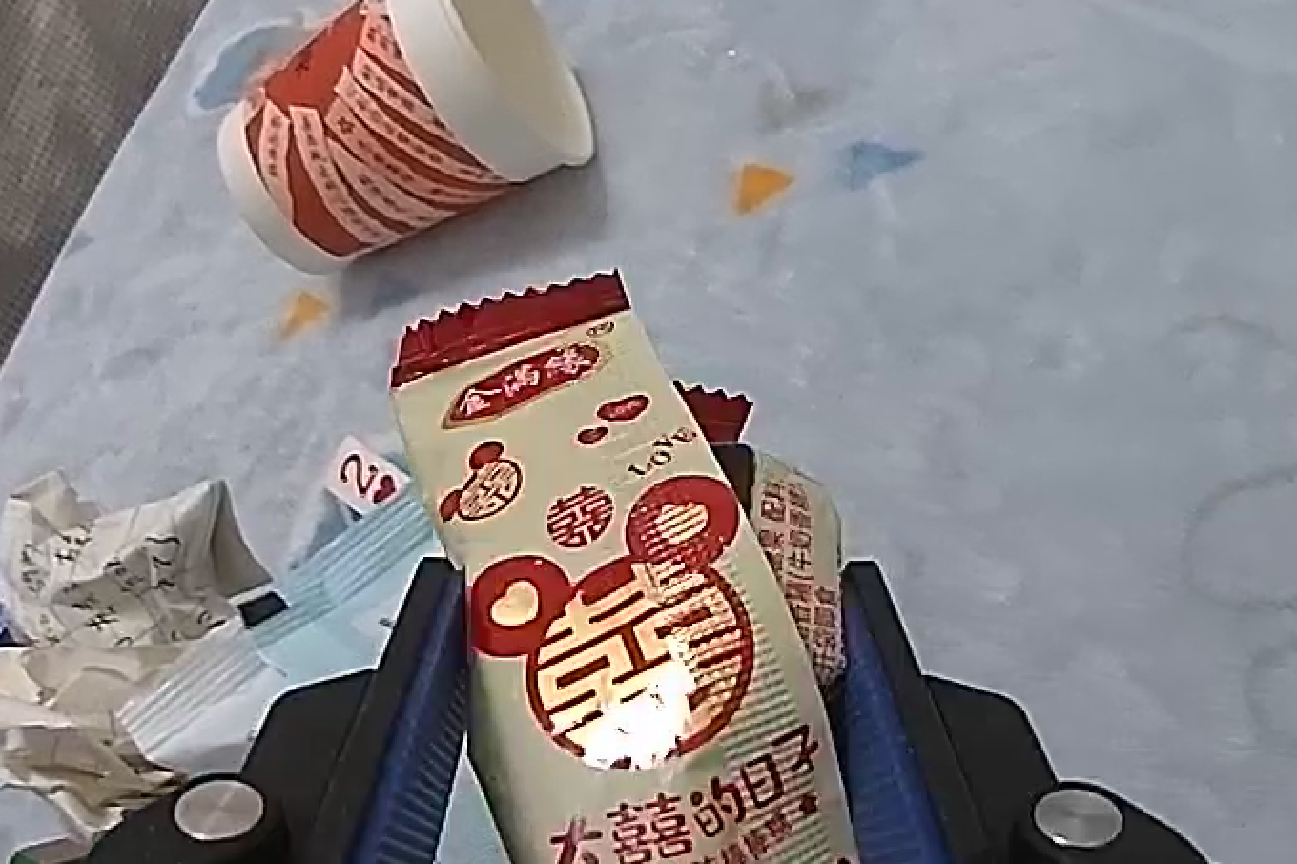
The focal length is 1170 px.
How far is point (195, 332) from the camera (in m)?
0.34
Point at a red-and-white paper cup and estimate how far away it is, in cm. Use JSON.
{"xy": [439, 92], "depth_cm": 26.5}
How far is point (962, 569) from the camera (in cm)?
19.9
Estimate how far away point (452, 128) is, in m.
0.27
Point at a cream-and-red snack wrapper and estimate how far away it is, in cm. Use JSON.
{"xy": [651, 748], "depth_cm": 10.3}
